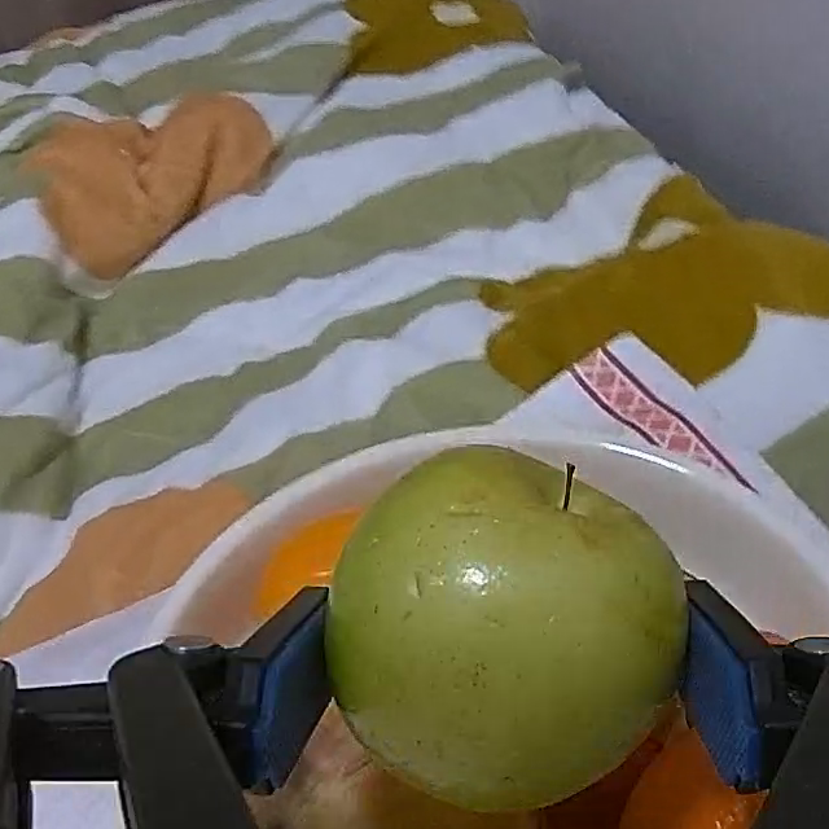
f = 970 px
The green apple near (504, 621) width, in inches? 1.9 in.
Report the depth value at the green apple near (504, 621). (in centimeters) 12.0 cm.
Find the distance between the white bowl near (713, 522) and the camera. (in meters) 0.273 m.
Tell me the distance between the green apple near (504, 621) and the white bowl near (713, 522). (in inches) 6.5 in.
